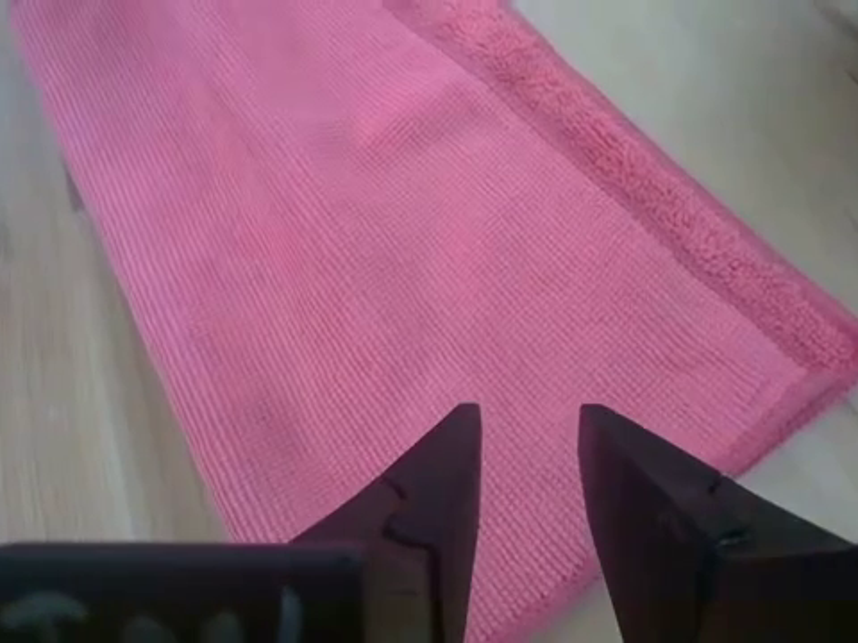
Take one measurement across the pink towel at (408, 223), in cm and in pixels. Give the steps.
Actual span: about 17.0 cm
Endpoints: (197, 462), (555, 58)
Span in the image = sqrt((555 - 197)^2 + (462 - 58)^2) = 540 px
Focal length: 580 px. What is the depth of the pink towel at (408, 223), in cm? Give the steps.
Distance = focal length * actual span / span in the image = 580 * 17.0 / 540 = 18.3 cm
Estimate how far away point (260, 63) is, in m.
0.217
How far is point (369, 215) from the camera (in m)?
0.185
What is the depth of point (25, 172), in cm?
21.4
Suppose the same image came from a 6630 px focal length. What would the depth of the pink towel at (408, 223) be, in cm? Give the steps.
Distance = focal length * actual span / span in the image = 6630 * 17.0 / 540 = 208.7 cm
